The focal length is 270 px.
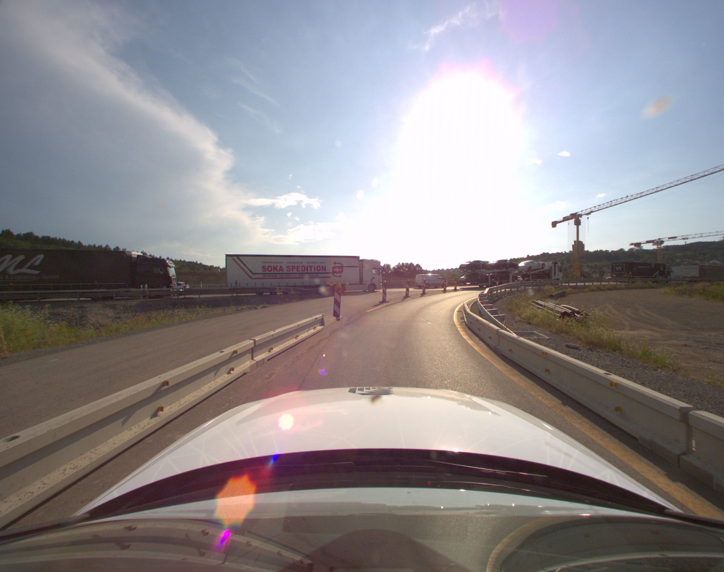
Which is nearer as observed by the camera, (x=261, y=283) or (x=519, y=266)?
(x=261, y=283)

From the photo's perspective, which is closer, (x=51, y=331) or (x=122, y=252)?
(x=51, y=331)

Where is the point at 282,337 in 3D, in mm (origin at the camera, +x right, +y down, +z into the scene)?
(-1921, 1191, 6140)

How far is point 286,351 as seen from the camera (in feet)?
19.8

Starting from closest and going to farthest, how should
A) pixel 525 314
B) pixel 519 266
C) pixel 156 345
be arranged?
pixel 156 345 → pixel 525 314 → pixel 519 266

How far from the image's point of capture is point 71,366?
189 inches

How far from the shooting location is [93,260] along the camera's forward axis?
22.0m

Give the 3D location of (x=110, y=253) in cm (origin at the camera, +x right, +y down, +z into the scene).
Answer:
(-2111, -254, 2227)

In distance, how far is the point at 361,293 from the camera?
27.1 metres

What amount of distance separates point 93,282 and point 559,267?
5817cm

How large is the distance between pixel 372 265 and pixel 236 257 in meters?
14.4

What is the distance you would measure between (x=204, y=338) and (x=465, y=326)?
8.42 m

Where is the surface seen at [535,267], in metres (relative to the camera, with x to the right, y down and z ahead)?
(26.38, -2.66, 42.37)

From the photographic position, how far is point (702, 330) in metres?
12.1

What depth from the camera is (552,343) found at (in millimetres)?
7055

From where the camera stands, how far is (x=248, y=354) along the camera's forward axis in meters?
4.81

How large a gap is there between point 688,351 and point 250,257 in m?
28.3

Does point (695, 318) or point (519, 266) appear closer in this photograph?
point (695, 318)

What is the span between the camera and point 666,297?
25128mm

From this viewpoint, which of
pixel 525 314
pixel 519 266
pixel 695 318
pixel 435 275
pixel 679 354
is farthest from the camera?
pixel 519 266

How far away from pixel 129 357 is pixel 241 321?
4802 millimetres

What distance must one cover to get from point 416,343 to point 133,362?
594cm

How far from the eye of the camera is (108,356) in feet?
17.9
